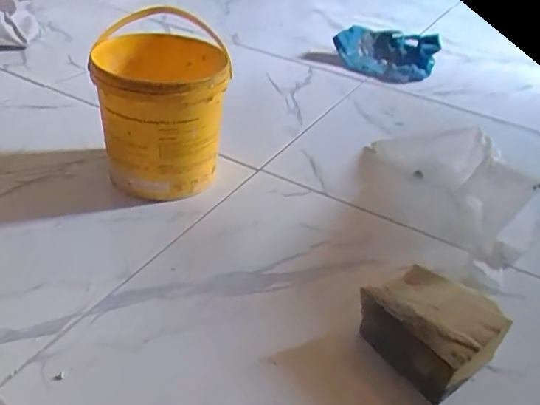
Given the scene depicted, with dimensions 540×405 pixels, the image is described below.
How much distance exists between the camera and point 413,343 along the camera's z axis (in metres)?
0.51

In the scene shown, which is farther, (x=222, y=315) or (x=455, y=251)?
(x=455, y=251)

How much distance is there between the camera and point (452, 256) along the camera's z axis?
699 mm

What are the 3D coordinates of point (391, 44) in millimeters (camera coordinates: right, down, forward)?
(290, -376, 1193)

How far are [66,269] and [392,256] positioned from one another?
1.412 feet

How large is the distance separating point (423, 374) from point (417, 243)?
0.24m

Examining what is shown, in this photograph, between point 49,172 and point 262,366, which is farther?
point 49,172

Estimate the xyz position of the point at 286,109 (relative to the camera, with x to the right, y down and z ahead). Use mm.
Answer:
(33, -188, 1005)

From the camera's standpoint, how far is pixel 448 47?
141.0cm

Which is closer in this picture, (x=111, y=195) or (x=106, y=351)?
(x=106, y=351)

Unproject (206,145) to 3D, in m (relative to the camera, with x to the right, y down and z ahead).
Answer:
(-0.090, -0.081, 0.713)

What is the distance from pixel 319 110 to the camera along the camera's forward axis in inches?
39.10

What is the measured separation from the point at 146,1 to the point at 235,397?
1.50 metres

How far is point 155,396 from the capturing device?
0.48 m

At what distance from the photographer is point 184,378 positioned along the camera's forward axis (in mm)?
499

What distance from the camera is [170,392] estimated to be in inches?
19.12

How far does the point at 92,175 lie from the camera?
0.76 meters

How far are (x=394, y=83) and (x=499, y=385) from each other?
0.74 m

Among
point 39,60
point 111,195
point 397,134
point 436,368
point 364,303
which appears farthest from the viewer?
point 39,60

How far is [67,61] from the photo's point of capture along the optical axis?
111.1cm

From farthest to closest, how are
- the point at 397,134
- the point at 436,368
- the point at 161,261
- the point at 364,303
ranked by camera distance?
the point at 397,134, the point at 161,261, the point at 364,303, the point at 436,368

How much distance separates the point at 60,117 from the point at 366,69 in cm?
67.6

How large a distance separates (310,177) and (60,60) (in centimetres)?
66.5
